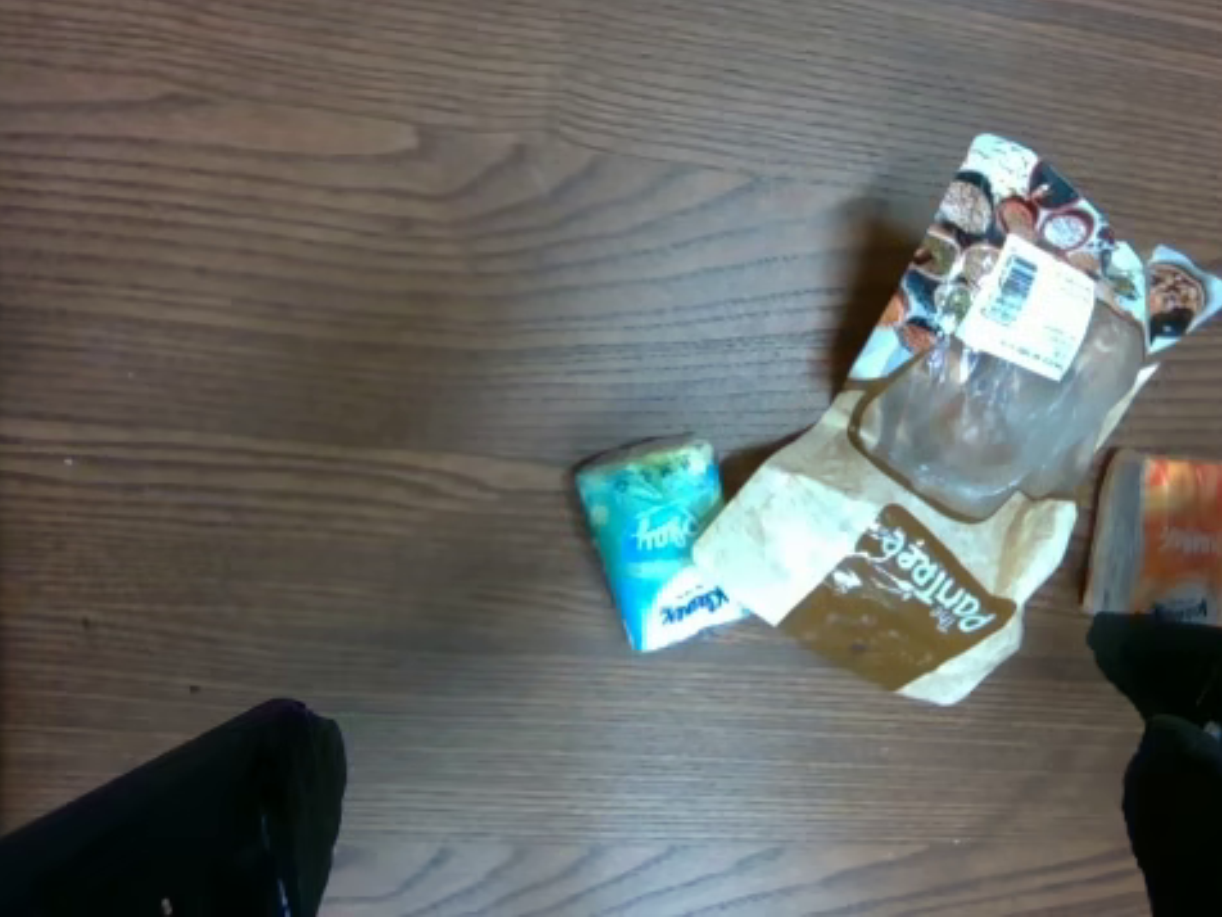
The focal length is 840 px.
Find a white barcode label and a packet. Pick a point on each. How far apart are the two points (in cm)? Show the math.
White barcode label: pixel (1023, 324), depth: about 29.6 cm
Packet: pixel (886, 540), depth: about 30.5 cm
Offset in the image plane: about 9.0 cm
Depth offset = 30.5 - 29.6 = 0.9 cm
Distance = sqrt(offset in the image plane^2 + depth offset^2) = sqrt(9.0^2 + 0.9^2) = 9.0 cm
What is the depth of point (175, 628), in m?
0.313
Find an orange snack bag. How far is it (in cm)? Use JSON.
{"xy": [1166, 515], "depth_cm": 35.1}
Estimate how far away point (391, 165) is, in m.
0.310
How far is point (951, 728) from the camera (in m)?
0.375
